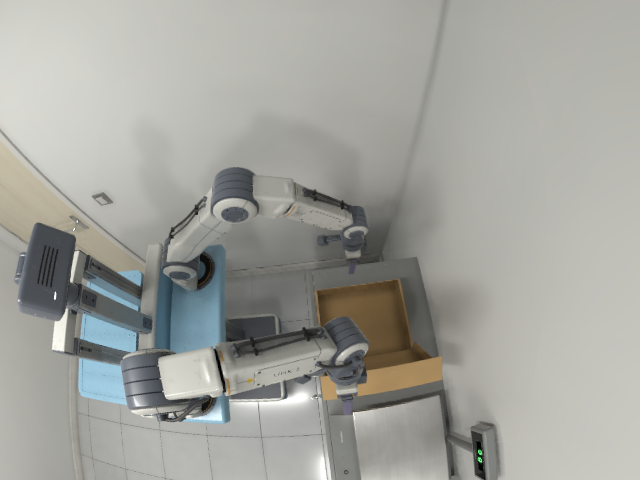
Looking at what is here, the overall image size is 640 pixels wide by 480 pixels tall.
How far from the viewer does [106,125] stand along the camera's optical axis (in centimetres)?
78.8

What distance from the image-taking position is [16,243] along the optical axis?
4.239 ft

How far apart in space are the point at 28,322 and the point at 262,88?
243.5cm

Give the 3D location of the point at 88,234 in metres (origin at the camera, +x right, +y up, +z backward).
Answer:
(-1.405, 0.033, -1.376)

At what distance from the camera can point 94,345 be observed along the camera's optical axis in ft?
1.623

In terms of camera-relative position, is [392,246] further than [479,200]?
Yes

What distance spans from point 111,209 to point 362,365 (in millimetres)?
1411

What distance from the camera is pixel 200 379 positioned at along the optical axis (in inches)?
12.09

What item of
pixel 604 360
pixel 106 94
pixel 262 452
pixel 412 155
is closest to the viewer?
pixel 604 360

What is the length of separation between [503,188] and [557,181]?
179 mm

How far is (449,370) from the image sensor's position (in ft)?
3.141

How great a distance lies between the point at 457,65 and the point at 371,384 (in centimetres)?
90.6

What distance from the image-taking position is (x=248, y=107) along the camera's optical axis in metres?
0.867

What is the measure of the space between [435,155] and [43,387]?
118.64 inches

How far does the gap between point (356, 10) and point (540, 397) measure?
1034 millimetres

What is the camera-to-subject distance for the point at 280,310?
200.7 centimetres

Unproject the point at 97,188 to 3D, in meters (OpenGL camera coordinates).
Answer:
(-1.031, 0.239, -1.059)

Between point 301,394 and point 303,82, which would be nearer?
point 303,82

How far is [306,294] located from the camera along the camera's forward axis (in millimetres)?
2052

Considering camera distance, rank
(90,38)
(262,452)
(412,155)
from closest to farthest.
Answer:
(90,38), (412,155), (262,452)

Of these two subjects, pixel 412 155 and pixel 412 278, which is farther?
pixel 412 278

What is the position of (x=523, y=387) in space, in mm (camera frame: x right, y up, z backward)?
(474, -343, -499)

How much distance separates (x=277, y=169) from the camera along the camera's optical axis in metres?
1.164
